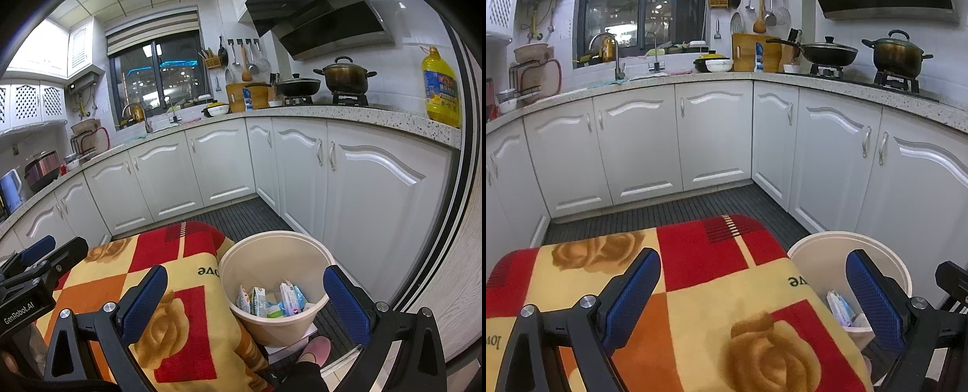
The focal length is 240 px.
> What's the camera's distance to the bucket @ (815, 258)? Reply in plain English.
Along the camera's viewing axis, the bucket @ (815, 258) is 517 mm out.
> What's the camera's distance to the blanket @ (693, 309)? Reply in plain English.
Along the camera's viewing axis, the blanket @ (693, 309) is 284 mm out.
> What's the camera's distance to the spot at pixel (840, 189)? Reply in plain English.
Along the camera's viewing axis, the spot at pixel (840, 189) is 855 mm out.
